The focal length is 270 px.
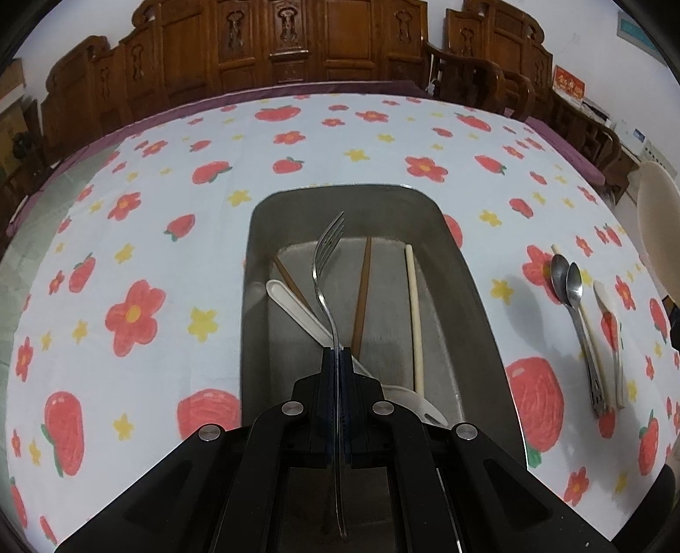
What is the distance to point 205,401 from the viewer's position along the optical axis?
14.2cm

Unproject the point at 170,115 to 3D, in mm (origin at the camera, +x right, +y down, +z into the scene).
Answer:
(-669, -654, 765)

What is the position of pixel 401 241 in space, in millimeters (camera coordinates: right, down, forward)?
(51, -29, 214)

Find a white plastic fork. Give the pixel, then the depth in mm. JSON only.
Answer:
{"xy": [303, 311], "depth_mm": 173}

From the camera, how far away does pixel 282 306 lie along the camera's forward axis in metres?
0.176

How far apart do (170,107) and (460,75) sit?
1.188m

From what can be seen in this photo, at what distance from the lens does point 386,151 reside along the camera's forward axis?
315 mm

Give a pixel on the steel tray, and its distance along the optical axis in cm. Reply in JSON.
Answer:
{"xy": [472, 324], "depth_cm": 13.7}

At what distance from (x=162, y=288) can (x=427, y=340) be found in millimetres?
211

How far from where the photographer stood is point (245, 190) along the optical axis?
0.261 meters

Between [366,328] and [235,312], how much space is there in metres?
0.093

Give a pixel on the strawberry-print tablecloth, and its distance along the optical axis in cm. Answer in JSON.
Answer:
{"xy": [133, 237], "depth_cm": 22.3}

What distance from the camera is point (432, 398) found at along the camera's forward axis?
0.484ft

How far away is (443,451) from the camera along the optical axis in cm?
6.4

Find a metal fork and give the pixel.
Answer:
(321,256)

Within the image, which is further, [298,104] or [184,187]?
[298,104]

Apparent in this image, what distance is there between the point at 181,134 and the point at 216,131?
87 millimetres

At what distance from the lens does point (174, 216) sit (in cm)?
23.9

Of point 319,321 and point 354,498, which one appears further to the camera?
point 319,321

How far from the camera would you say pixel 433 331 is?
0.571ft

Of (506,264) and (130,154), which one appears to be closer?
(506,264)

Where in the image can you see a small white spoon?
(602,295)
